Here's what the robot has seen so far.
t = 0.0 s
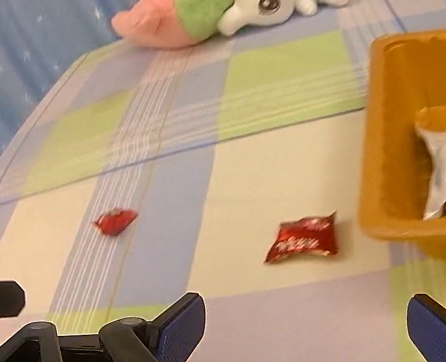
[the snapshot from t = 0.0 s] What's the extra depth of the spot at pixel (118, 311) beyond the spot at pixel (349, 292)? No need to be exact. Approx. 69mm
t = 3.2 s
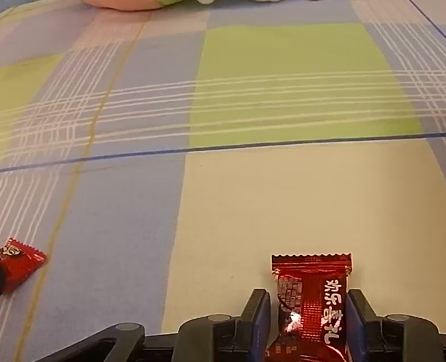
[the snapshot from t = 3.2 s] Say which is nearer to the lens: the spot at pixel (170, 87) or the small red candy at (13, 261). The small red candy at (13, 261)
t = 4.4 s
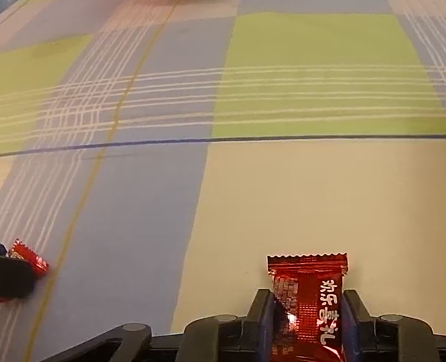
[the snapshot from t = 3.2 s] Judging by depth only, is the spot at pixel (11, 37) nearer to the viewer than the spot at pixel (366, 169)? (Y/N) N
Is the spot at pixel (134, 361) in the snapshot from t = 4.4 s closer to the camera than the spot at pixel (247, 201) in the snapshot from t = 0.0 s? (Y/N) Y
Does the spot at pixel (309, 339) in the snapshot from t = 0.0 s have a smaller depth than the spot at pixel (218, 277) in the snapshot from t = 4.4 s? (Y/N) N
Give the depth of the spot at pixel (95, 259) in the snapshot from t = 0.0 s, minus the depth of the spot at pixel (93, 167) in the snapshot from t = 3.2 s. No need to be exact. 113mm
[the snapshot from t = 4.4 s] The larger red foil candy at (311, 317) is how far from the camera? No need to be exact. Approx. 134mm
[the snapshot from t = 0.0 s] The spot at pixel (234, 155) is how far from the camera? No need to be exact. Approx. 386mm
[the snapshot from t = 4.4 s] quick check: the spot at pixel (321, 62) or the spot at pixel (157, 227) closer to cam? The spot at pixel (157, 227)
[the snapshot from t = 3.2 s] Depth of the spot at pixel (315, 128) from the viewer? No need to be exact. Approx. 249mm
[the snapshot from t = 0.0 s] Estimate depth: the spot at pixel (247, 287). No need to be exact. Approx. 279mm
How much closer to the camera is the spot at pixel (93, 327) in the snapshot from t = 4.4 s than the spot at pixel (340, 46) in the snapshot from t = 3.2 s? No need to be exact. 149mm
